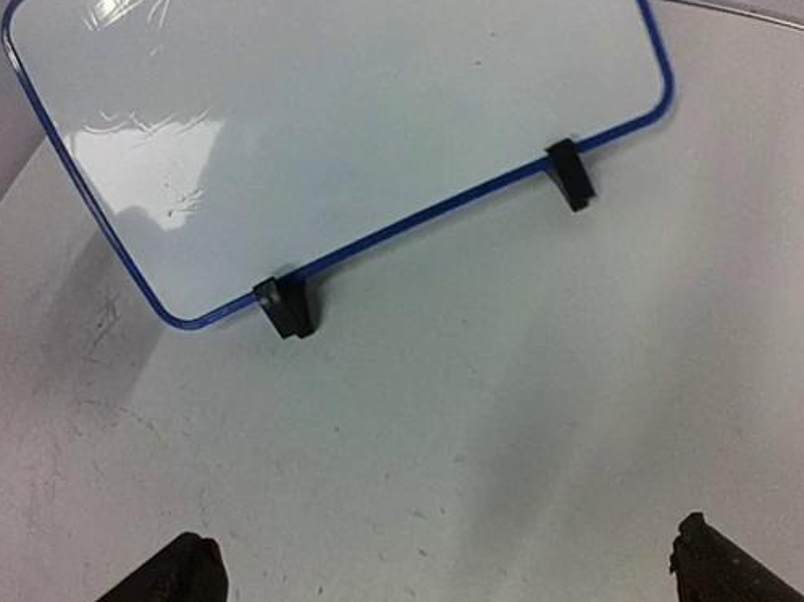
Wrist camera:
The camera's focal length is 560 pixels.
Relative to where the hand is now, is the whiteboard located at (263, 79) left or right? Left
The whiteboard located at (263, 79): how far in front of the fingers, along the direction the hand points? 7.6 inches
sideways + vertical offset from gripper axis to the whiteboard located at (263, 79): Left by 3.4 inches and up by 2.7 inches
